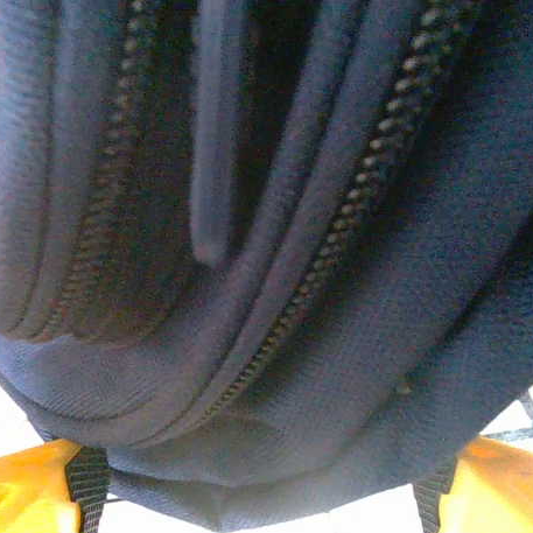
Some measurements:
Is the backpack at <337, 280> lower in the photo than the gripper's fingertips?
no
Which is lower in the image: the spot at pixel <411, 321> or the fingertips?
the fingertips
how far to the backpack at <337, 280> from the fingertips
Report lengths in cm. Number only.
5
